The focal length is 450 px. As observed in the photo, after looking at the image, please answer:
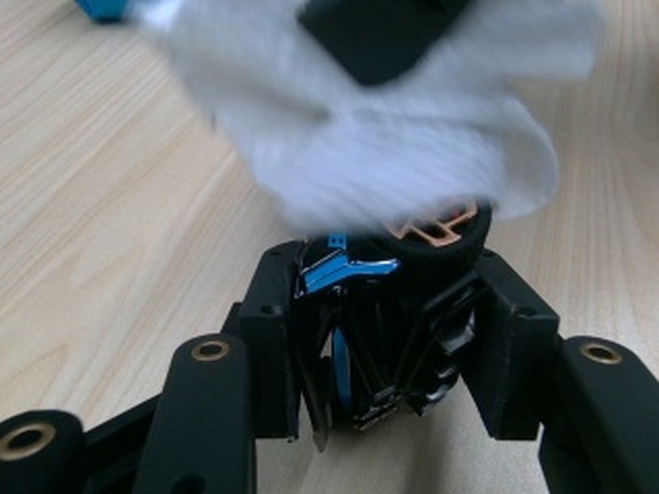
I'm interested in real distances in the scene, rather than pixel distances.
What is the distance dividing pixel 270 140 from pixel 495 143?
4.2 cm

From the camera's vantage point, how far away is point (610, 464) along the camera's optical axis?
0.049 meters

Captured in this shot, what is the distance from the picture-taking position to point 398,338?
8.2 centimetres

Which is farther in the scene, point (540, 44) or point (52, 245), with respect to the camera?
point (52, 245)

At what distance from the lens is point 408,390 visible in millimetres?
85

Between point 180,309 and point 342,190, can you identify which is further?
point 180,309

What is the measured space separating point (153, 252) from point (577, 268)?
144 mm

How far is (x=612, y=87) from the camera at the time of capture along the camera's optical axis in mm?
189

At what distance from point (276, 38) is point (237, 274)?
0.298 ft

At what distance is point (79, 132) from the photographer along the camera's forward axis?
0.210 metres

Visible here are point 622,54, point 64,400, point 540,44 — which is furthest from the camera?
point 622,54

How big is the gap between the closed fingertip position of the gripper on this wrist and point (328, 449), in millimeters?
47

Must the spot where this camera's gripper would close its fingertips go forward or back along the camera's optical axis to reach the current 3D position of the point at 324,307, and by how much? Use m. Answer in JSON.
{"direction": "back", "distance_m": 0.030}

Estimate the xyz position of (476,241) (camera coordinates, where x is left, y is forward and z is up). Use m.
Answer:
(-0.025, 0.074, 0.001)

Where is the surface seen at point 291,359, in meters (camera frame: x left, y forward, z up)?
(0.007, 0.077, -0.019)

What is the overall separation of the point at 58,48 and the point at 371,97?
0.859 ft

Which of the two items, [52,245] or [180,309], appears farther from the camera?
[52,245]

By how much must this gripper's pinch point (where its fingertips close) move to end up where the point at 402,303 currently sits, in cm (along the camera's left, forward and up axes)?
(-0.1, -3.5, -0.2)

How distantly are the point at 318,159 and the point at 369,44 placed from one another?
21 mm

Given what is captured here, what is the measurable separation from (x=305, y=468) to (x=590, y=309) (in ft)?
0.305

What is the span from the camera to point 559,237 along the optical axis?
0.147m

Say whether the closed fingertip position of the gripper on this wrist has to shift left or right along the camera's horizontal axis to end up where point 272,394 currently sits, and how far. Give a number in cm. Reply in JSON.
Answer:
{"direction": "left", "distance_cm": 2.1}

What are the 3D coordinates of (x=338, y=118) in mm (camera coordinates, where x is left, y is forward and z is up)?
(-2, 81, 23)

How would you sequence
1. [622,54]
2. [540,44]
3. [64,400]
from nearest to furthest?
[540,44] → [64,400] → [622,54]

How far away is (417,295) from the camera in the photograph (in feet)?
0.259

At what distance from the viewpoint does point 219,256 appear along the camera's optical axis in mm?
158

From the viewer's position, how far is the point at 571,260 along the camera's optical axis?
0.463 feet
